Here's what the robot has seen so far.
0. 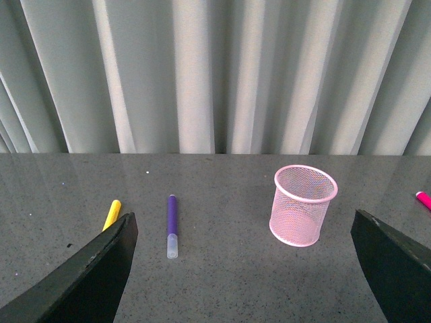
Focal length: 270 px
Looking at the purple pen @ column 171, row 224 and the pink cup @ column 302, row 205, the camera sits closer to the pink cup.
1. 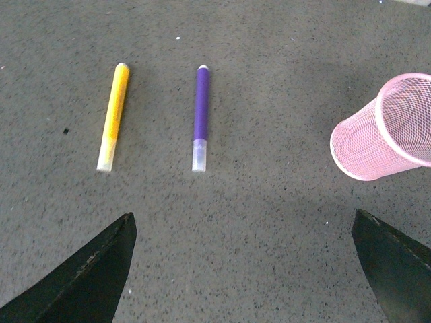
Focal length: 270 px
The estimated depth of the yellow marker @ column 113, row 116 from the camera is 30.4 cm.
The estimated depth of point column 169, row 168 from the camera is 30.4 cm.
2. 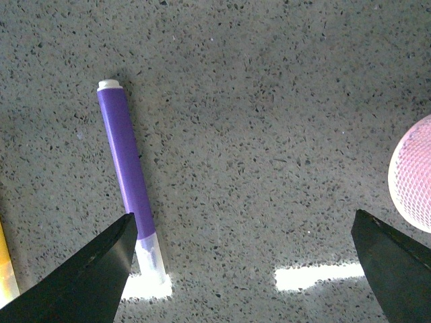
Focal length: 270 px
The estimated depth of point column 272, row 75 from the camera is 16.2 cm.
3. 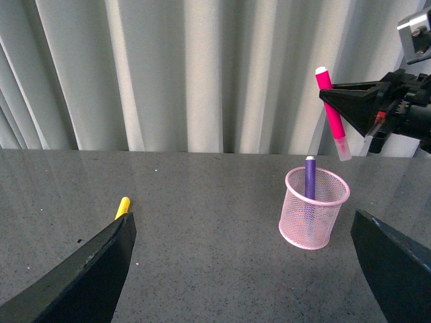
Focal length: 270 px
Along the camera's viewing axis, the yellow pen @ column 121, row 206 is 46.2 cm out.
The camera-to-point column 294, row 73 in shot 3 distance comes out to 60.1 cm.
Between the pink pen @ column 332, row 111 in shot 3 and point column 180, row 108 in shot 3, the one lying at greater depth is point column 180, row 108 in shot 3.
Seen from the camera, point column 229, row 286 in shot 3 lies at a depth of 35.0 cm.
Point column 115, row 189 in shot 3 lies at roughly 52.7 cm from the camera.
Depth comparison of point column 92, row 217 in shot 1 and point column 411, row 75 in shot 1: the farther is point column 92, row 217 in shot 1.
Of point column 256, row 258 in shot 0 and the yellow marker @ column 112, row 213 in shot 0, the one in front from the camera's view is point column 256, row 258 in shot 0.
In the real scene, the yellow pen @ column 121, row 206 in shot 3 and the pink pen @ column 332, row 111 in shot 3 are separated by 36.0 cm, point to point.
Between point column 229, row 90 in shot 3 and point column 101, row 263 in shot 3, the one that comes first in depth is point column 101, row 263 in shot 3.
